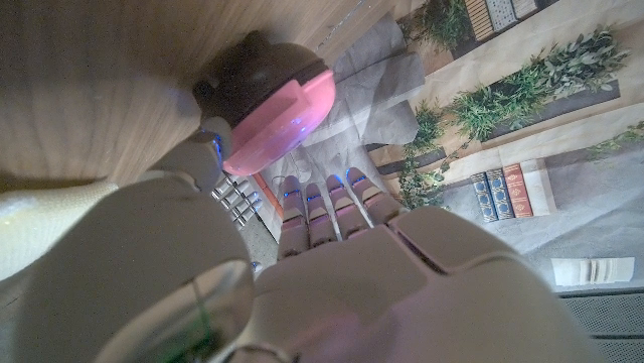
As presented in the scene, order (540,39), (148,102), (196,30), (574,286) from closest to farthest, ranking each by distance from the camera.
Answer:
(196,30) → (148,102) → (540,39) → (574,286)

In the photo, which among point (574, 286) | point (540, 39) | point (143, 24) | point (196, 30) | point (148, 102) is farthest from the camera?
point (574, 286)

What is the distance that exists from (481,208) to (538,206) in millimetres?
110

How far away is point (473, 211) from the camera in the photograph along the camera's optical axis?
605mm

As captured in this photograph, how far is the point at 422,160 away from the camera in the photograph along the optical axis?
22.98 inches

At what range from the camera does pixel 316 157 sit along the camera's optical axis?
725mm

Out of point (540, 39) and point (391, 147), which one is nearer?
point (540, 39)

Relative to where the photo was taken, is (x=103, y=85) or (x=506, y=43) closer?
(x=103, y=85)

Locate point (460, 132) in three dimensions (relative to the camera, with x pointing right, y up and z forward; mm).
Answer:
(334, 115, 524)

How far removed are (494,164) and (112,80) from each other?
669 mm

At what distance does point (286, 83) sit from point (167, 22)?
0.199ft

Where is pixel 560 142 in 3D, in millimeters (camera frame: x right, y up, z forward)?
(501, 83, 463)

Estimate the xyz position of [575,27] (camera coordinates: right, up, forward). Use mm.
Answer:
(441, 249, 386)

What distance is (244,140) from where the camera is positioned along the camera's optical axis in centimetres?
13.6

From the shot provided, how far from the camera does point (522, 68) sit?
433 millimetres

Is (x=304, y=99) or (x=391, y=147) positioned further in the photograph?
(x=391, y=147)

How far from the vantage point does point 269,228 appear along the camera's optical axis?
1.003 m

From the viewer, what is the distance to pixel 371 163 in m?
0.690

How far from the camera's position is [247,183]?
1.417 feet

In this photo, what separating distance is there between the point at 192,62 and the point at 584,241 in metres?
0.828

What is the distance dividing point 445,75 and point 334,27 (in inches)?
12.52

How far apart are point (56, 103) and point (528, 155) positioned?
27.59 inches

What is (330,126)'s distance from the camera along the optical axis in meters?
0.657
